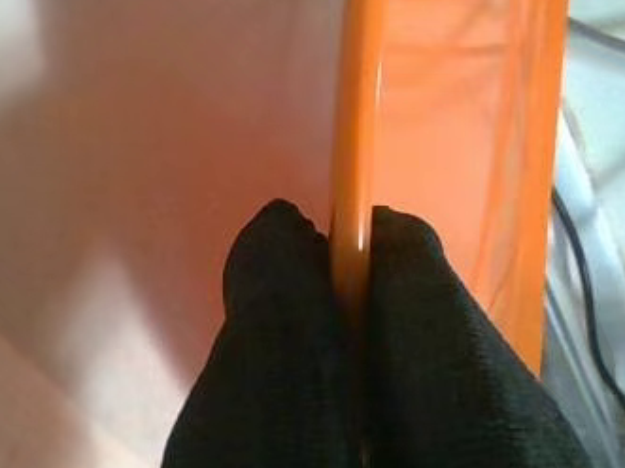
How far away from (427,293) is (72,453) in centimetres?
7.2

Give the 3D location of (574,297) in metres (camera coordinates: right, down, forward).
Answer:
(0.170, 0.041, 0.507)

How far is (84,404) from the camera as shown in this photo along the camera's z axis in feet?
0.40

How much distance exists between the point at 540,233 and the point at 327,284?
20.0 cm

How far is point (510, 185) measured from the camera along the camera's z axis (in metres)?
0.24

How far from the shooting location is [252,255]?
3.18 inches

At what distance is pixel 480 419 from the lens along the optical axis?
64 millimetres

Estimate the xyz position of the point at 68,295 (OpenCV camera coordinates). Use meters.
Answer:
(-0.041, 0.010, 0.126)

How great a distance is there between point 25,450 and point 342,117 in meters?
0.07

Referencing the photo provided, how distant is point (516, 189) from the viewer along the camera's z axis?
24.4 centimetres

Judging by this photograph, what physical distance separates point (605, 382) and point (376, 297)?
49.7 cm

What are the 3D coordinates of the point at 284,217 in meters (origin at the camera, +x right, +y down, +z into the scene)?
(-0.003, -0.002, 0.086)

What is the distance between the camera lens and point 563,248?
503 mm

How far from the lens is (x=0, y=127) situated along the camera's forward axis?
125 mm

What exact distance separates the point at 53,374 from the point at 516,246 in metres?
0.17

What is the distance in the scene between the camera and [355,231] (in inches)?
3.10

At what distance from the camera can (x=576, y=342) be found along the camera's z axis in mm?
484
